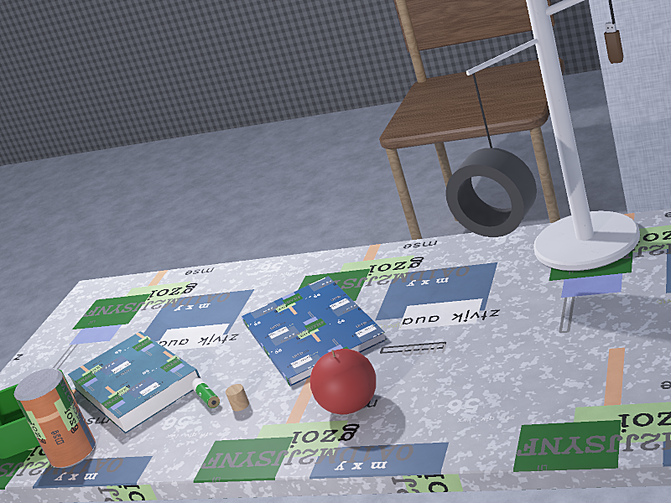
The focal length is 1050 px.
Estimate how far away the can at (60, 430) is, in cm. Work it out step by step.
Physical size ~ 13.3 cm
Edge pixels: (32, 373), (77, 463)
Size in the image = sqrt((77 - 32)**2 + (463 - 373)**2) = 101 px
Depth = focal length * physical size / size in the image = 1050 * 13.3 / 101 = 138.3 cm
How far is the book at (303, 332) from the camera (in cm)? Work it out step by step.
Physical size ~ 15.2 cm
Edge pixels: (264, 352), (358, 306)
Size in the image = sqrt((358 - 264)**2 + (352 - 306)**2) = 105 px
Depth = focal length * physical size / size in the image = 1050 * 15.2 / 105 = 152.0 cm
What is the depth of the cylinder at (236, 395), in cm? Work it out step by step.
Physical size ~ 3.4 cm
Edge pixels: (232, 385), (242, 409)
Size in the image = sqrt((242 - 232)**2 + (409 - 385)**2) = 26 px
Depth = focal length * physical size / size in the image = 1050 * 3.4 / 26 = 137.3 cm
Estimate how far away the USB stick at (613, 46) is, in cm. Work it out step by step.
Physical size ~ 5.1 cm
Edge pixels: (609, 23), (617, 62)
Size in the image = sqrt((617 - 609)**2 + (62 - 23)**2) = 40 px
Depth = focal length * physical size / size in the image = 1050 * 5.1 / 40 = 133.9 cm
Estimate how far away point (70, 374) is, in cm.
156.0
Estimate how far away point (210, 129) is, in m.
4.636
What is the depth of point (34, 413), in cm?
135.1
